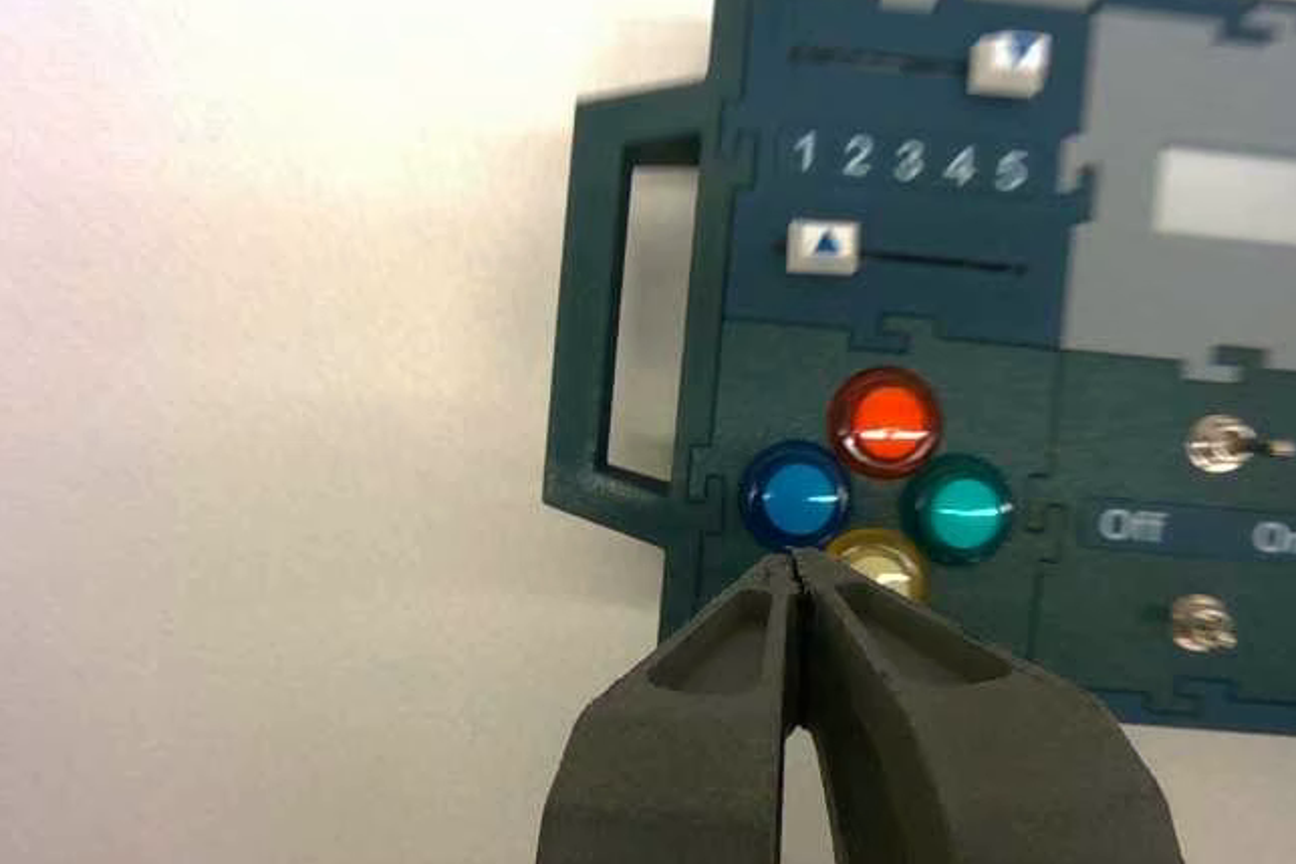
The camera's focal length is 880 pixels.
Prompt: need width of the top slider
(Unit: cm) Roughly is fine. Say it as you would aloud.
Response: two centimetres

Prompt: what depth is the top slider at
(Unit: cm) Roughly is fine. Say it as you would aloud.
Response: twenty-four centimetres

